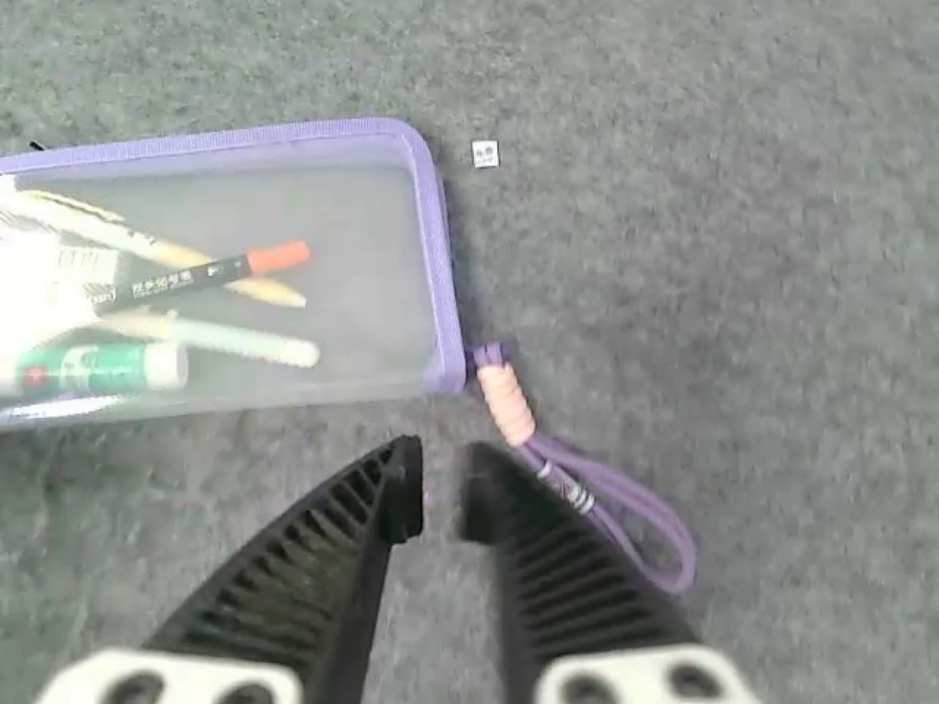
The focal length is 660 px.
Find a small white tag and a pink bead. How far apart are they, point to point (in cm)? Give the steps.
Small white tag: at (484, 154), depth ~ 33.0 cm
Pink bead: at (506, 404), depth ~ 29.4 cm
Gap in the image plane ~ 12.2 cm
Depth gap = 33.0 - 29.4 = 3.6 cm
Total distance = sqrt(gap in the image plane**2 + depth gap**2) = sqrt(12.2**2 + 3.6**2) = 12.7 cm
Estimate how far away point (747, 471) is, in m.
0.31
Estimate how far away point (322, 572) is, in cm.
9.7
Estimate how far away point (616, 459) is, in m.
0.30
